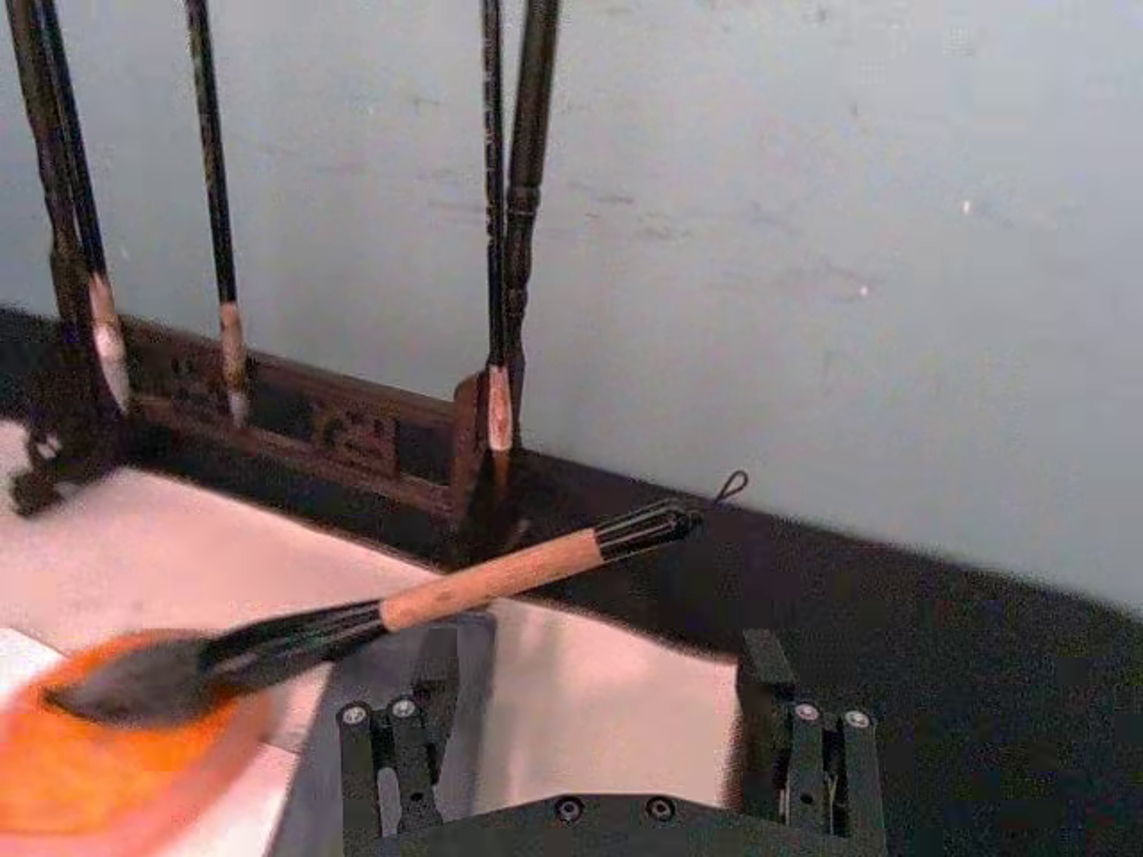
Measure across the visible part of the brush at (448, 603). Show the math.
Actual span ≈ 23.4 cm
Endpoints: (69, 712), (687, 535)
Span in the image = sqrt((687 - 69)^2 + (712 - 535)^2) = 643 px
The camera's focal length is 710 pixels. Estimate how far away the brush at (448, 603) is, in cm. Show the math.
Distance from the camera = focal length * actual span / span in the image = 710 * 23.4 / 643 = 25.8 cm
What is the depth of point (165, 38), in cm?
47.1
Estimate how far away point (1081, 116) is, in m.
0.329
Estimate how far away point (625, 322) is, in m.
0.448
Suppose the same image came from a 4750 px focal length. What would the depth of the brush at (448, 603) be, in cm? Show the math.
Distance from the camera = focal length * actual span / span in the image = 4750 * 23.4 / 643 = 172.9 cm
